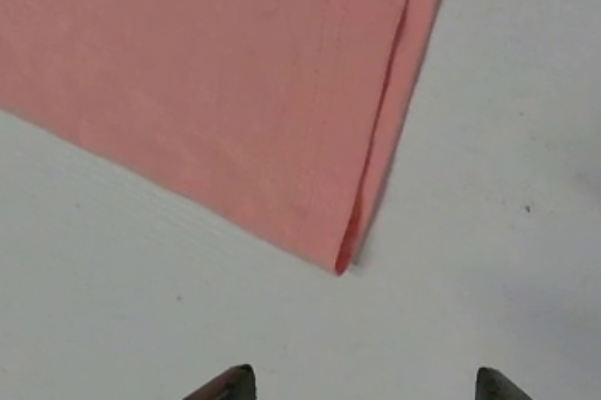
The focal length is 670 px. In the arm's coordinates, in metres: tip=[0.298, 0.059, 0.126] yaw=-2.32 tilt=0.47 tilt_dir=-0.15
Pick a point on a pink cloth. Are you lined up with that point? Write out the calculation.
Pink cloth: at (220, 41)
Where the gripper would land: (463, 205)
Gap right in the image ≈ -0.091 m
Gap up in the image ≈ 0.054 m
Image right, in the arm's axes = (cos(yaw), sin(yaw)) = (cos(-2.32), sin(-2.32)) = (-0.681, -0.732)
Image up, in the arm's axes = (-sin(yaw), cos(yaw)) = (0.732, -0.681)
Move = gap right * image right + gap up * image up = -0.091 * (-0.681, -0.732) + 0.054 * (0.732, -0.681) = (0.101, 0.030) m
Goal = tip + move = (0.298, 0.059) + (0.101, 0.030) = (0.399, 0.089) m
Distance to move = sqrt(0.101^2 + 0.030^2) = 0.105 m
Lined up (within 0.02 m)? 0.105 >= 0.02, so no
